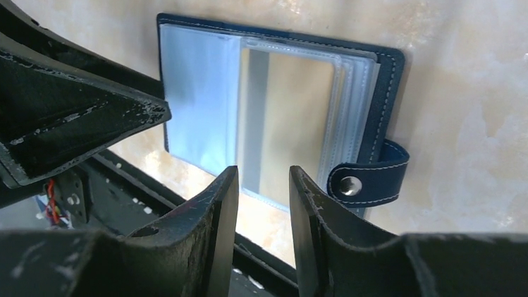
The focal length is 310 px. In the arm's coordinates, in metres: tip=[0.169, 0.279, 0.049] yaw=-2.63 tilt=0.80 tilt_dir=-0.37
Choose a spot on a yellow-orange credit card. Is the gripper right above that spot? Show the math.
Yellow-orange credit card: pixel (296, 124)
Where the gripper would land: (289, 155)
Offset right in the picture: about 0.004 m
Offset up in the picture: about 0.019 m
Picture right, in the arm's axes = (cos(yaw), sin(yaw)) = (cos(-2.63), sin(-2.63)) = (-0.872, -0.490)
Picture up, in the arm's axes = (-sin(yaw), cos(yaw)) = (0.490, -0.872)
Move = offset right * picture right + offset up * picture up = 0.004 * (-0.872, -0.490) + 0.019 * (0.490, -0.872) = (0.006, -0.019) m
New position = tip + move = (0.169, 0.279) + (0.006, -0.019) = (0.175, 0.260) m
Length of the move = sqrt(0.006^2 + (-0.019)^2) = 0.01992 m
Lined up (within 0.02 m)? 0.01992 < 0.02, so yes
